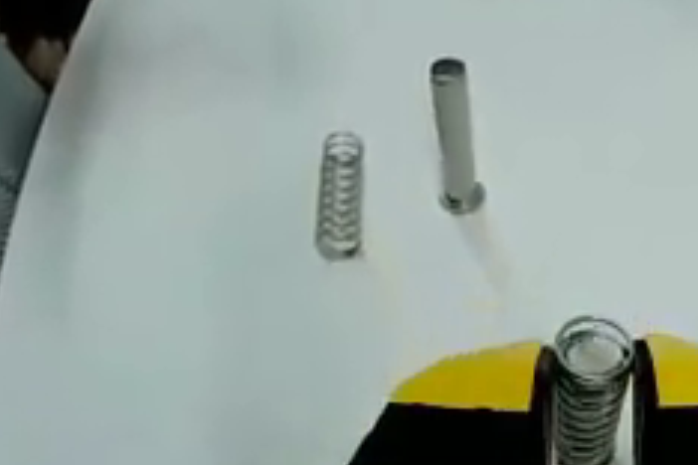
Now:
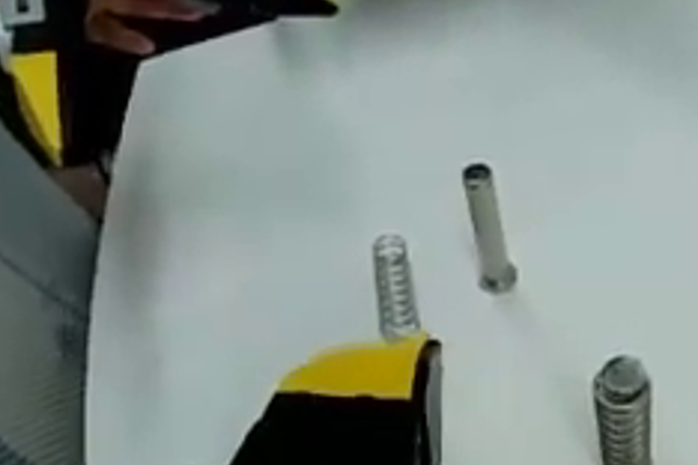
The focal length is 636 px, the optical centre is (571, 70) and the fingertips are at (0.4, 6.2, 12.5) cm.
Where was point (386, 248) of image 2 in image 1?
[338, 147]
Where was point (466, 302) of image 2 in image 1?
[421, 221]
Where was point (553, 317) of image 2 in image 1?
[512, 248]
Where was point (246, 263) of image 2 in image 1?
[185, 150]
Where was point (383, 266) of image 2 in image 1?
[331, 168]
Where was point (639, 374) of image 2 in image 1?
[617, 356]
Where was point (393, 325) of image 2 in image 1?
[332, 238]
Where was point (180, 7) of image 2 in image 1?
out of view
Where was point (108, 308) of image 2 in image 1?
[41, 182]
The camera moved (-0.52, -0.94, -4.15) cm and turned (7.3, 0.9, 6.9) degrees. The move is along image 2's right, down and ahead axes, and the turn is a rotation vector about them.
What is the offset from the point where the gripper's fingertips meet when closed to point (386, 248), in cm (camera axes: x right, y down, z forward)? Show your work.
In image 1: (338, 147)
Lens distortion: large, but it mostly cancels out here
With the camera's turn undone = (338, 147) rotated by (-7.3, -0.9, -6.9) degrees = (336, 261)
Disparity in x = 336 - 386 = -50 px
Pixels from centre = 336 - 571 = -235 px
Depth = (focal length * move right - pixels from centre * move ahead) / disparity = (636 * (-0.52) - (-235) * (-4.15)) / (-50) = (-330.72 - 975.25) / (-50) = -1305.97 / (-50) = 26.1 cm
Right of the camera ≈ -8.1 cm
Down from the camera ≈ 7.8 cm
From the fingertips = (right, down, depth) - fingertips = (-8.1, 7.8, 26.1) - (0.4, 6.2, 12.5) = (-8.5, 1.6, 13.6) cm
Would closing now pinch that exact spot? no
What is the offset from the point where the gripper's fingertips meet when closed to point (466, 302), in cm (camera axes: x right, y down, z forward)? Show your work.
In image 1: (421, 221)
Lens distortion: large, but it mostly cancels out here
With the camera's turn undone = (421, 221) rotated by (-7.3, -0.9, -6.9) degrees = (429, 329)
Disparity in x = 429 - 466 = -37 px
Pixels from centre = 429 - 571 = -142 px
Depth = (focal length * move right - pixels from centre * move ahead) / disparity = (636 * (-0.52) - (-142) * (-4.15)) / (-37) = (-330.72 - 589.3) / (-37) = -920.02 / (-37) = 24.9 cm
Right of the camera ≈ -4.3 cm
Down from the camera ≈ 9.7 cm
From the fingertips = (right, down, depth) - fingertips = (-4.3, 9.7, 24.9) - (0.4, 6.2, 12.5) = (-4.7, 3.5, 12.4) cm
Would closing now pinch that exact spot? no
